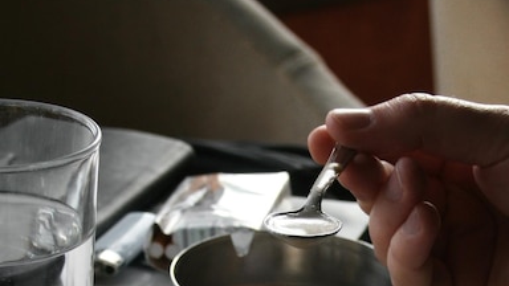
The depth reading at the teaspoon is 0.74 m.
